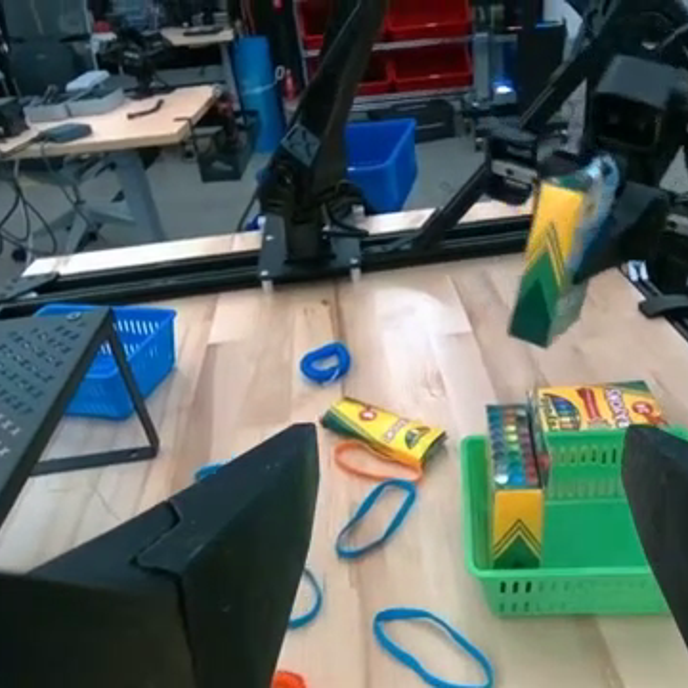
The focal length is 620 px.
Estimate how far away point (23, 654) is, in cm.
3.9
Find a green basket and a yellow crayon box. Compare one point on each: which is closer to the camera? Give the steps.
Green basket: at (591, 528), depth ≈ 41.9 cm
Yellow crayon box: at (396, 436), depth ≈ 48.7 cm
Compare the depths: 41.9 < 48.7
Closer: green basket
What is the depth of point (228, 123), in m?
2.317
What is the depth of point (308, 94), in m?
0.628
